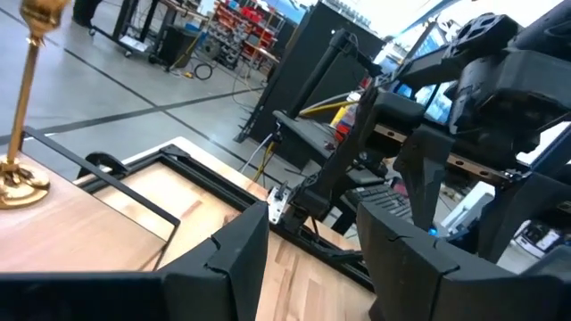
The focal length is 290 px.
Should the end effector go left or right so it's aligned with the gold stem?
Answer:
left
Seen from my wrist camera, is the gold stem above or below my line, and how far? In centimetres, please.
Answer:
up: 7.0 centimetres
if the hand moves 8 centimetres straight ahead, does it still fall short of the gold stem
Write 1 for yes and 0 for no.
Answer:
1
